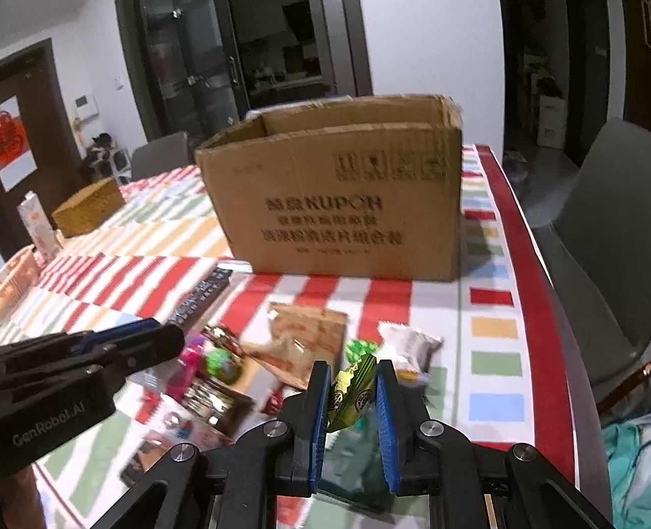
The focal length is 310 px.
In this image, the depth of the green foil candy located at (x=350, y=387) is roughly 11 centimeters.
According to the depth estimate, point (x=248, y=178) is 26 centimeters from the camera.
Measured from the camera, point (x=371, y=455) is 16 centimeters away.
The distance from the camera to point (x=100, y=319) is 34 centimeters.
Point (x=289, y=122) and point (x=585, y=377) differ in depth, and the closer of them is point (x=585, y=377).
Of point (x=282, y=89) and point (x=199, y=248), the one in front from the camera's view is point (x=199, y=248).
